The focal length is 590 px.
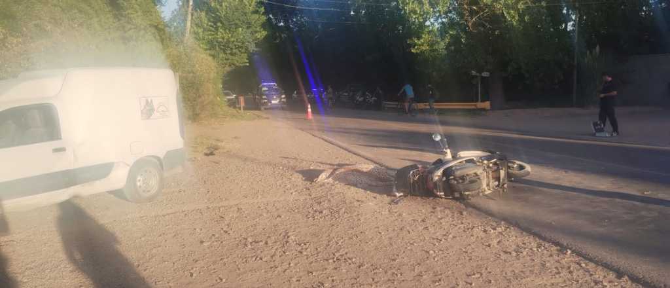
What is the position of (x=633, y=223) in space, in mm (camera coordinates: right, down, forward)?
(3562, 950, 7062)

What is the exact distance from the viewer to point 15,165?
752cm

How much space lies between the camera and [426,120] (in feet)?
82.6

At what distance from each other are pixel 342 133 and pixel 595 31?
16.1 metres

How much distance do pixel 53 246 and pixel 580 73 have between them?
1012 inches

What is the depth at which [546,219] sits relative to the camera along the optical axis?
743cm

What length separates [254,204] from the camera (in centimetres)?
874

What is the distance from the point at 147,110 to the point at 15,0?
691cm

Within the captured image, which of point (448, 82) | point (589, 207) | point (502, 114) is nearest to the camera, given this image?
point (589, 207)

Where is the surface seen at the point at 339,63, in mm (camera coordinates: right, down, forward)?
(314, -5922, 43656)

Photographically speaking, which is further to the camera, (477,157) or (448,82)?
(448,82)

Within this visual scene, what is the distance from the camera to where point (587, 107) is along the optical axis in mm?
27234

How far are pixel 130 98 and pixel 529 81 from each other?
22.7 m

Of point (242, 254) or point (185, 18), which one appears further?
point (185, 18)

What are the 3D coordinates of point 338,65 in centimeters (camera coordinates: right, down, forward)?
(27, -586, 4394)

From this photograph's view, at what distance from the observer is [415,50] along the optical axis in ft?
97.4

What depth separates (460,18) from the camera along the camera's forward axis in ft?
92.1

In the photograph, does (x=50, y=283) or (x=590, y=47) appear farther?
(x=590, y=47)

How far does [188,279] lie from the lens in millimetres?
5664

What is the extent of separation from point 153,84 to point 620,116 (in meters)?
19.4

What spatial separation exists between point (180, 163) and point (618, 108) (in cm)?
2347

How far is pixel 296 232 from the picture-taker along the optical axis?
712cm

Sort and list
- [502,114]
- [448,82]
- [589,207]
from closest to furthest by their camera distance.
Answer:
[589,207], [502,114], [448,82]
